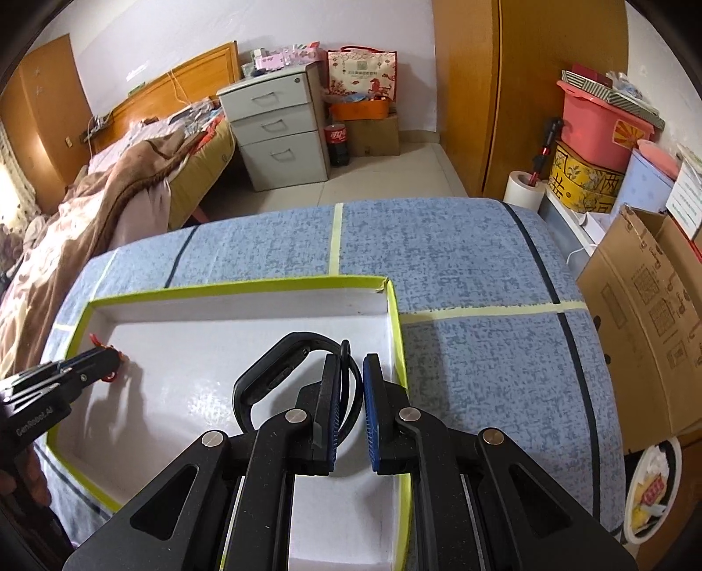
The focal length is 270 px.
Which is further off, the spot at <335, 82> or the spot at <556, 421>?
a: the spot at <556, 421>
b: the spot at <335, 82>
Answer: b: the spot at <335, 82>
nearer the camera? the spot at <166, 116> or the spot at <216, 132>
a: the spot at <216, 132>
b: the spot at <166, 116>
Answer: a: the spot at <216, 132>
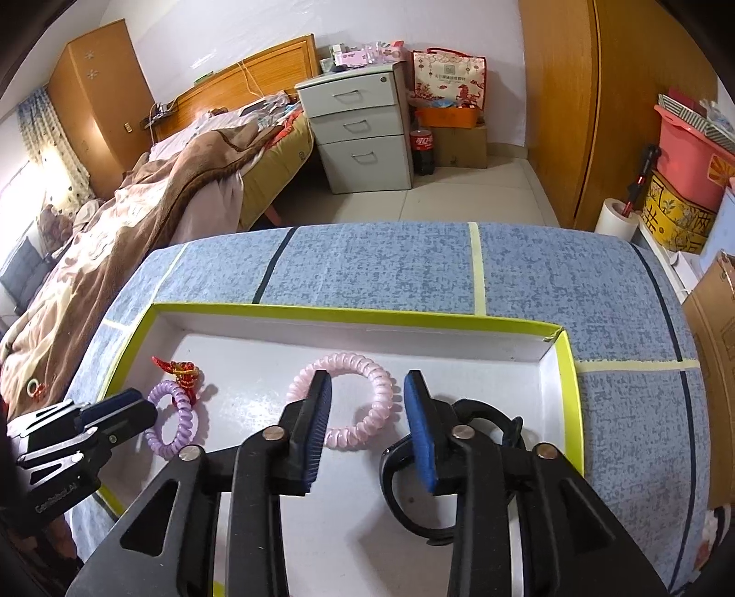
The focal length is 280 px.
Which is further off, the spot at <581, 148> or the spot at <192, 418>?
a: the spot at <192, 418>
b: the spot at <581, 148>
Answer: b: the spot at <581, 148>
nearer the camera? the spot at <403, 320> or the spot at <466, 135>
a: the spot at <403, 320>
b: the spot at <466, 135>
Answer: a: the spot at <403, 320>
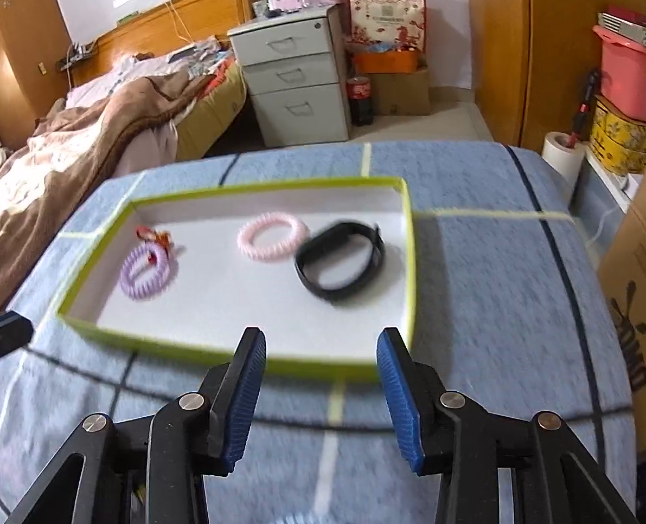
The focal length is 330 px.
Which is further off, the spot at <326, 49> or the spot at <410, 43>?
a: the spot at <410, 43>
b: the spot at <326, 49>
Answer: a: the spot at <410, 43>
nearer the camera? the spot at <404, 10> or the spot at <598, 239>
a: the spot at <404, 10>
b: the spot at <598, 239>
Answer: b: the spot at <598, 239>
